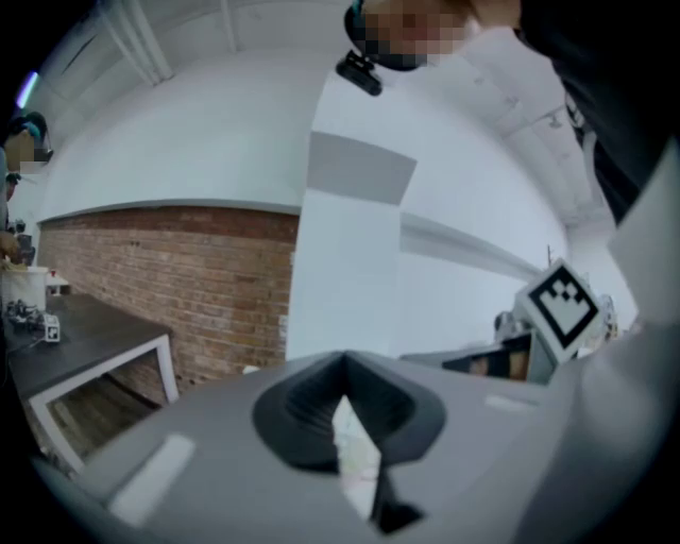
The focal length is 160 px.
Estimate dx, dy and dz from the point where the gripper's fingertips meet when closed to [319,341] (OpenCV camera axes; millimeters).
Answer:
(-91, 212, 452)

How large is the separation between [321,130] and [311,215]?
0.303m

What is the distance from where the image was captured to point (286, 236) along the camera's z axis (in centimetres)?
73.7

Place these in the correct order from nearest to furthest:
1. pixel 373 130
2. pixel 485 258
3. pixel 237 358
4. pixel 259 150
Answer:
pixel 373 130
pixel 259 150
pixel 237 358
pixel 485 258

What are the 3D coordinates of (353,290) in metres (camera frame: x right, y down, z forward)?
(0.044, 0.076, 0.593)

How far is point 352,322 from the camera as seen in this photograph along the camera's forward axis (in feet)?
1.926

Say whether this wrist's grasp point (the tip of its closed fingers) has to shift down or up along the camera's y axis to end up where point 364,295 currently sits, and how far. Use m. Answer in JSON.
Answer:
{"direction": "down", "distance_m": 0.044}

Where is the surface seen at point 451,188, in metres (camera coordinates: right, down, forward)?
(0.638, -0.479, 0.765)

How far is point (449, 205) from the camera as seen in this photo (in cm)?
75.1

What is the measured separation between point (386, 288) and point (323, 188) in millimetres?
466

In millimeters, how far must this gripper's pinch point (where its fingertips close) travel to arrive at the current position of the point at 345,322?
494

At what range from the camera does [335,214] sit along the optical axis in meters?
0.593

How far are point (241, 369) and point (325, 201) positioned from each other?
905 millimetres

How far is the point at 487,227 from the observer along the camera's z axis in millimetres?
825

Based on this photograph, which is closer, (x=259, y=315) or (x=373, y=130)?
(x=373, y=130)

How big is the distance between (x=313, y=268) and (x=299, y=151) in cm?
55.3

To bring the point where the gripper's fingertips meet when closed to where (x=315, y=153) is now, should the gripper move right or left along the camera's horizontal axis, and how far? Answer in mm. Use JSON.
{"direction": "left", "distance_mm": 101}

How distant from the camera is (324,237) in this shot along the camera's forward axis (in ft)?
1.910

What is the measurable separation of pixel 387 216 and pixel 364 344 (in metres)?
0.532

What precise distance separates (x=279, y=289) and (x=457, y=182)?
119.5cm

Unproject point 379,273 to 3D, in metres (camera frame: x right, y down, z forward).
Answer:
(0.150, 0.012, 0.616)

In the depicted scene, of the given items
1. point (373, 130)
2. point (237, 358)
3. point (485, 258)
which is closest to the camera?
point (373, 130)

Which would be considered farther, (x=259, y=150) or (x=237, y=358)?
(x=237, y=358)

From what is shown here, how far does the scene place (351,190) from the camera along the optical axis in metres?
0.593

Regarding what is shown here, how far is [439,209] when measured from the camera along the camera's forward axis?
28.75 inches

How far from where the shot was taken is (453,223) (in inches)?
29.39
